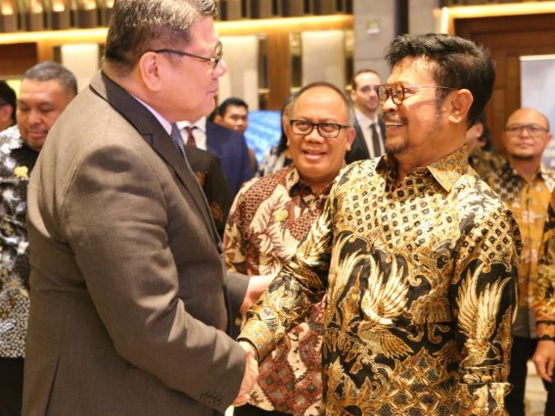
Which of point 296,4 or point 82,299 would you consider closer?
point 82,299

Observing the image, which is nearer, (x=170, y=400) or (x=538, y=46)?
(x=170, y=400)

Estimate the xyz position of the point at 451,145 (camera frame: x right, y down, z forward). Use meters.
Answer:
(0.45, -0.16, 2.02)

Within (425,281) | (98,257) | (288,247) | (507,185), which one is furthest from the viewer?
(507,185)

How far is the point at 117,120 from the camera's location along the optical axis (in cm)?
170

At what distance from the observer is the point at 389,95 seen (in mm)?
2022

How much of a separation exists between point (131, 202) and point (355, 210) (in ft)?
2.20

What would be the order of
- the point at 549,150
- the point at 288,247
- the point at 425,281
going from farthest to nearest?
the point at 549,150, the point at 288,247, the point at 425,281

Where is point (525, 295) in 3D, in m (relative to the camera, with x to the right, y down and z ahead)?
(1.28, 0.45, 4.02)

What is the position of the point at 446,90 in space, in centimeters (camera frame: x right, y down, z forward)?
(44, -30, 200)

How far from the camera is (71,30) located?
9.40 metres

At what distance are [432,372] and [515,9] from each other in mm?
7146

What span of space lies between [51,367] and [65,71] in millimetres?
1791

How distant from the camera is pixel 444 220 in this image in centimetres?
189

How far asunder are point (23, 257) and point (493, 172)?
101 inches

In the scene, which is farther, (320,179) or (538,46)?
(538,46)

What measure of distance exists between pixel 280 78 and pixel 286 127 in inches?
223

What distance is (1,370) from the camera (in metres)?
3.22

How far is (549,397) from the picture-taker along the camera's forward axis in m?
3.19

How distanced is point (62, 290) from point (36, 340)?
16 cm

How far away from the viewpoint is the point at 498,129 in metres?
8.60

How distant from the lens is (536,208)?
13.7 ft

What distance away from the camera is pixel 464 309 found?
1.82 meters
